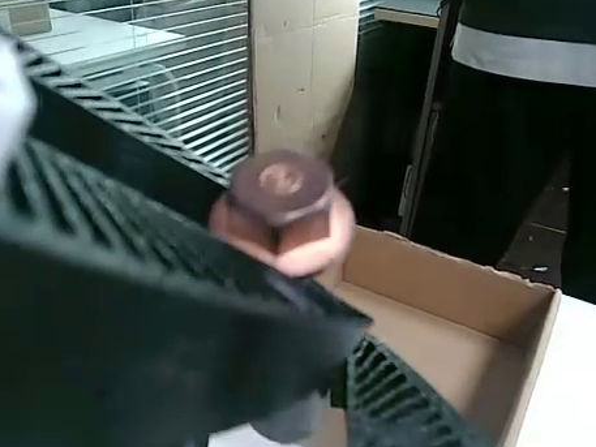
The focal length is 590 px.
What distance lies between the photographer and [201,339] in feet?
0.217

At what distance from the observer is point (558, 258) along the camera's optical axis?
113.0 cm

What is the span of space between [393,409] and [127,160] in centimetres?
6.3

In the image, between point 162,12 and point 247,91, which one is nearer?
point 162,12

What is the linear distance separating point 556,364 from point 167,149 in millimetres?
349

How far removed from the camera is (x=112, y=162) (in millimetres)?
102

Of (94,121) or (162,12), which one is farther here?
(162,12)

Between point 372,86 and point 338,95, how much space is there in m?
0.177

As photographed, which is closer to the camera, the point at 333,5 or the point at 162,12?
the point at 162,12

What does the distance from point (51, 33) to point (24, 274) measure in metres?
0.896

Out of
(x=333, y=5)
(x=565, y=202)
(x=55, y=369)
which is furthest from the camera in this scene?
(x=333, y=5)

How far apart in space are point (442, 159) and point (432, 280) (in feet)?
1.757

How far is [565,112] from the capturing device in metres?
0.777

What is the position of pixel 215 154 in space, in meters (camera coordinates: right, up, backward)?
(-0.154, 0.130, -1.107)

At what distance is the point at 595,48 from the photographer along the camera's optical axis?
2.246 ft

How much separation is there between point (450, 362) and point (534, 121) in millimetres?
526

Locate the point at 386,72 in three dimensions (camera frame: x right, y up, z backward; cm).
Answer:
(23.7, 40.3, -158.0)

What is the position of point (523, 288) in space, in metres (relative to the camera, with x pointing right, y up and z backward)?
(0.143, -0.041, -0.370)

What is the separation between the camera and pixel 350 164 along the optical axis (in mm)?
1570

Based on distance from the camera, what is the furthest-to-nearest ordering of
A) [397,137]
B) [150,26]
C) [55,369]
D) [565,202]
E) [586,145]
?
1. [397,137]
2. [565,202]
3. [150,26]
4. [586,145]
5. [55,369]

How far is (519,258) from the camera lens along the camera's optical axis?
1175 millimetres

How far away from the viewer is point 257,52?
108.6 centimetres

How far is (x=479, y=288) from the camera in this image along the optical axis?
38.6cm
